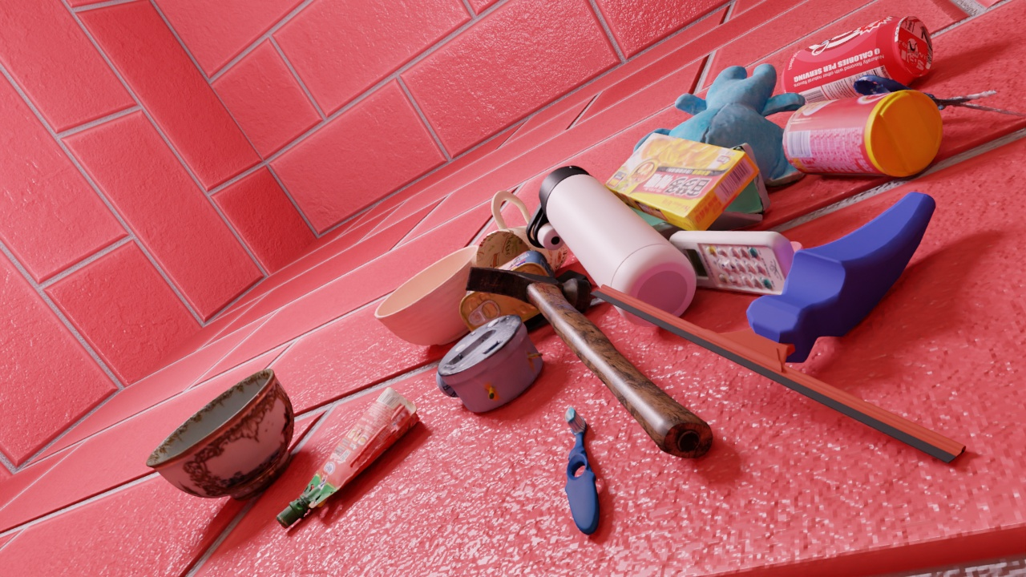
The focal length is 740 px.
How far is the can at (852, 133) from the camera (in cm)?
62.8
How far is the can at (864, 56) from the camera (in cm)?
80.5
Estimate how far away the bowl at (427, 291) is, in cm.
89.0
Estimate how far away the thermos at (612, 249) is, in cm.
67.5
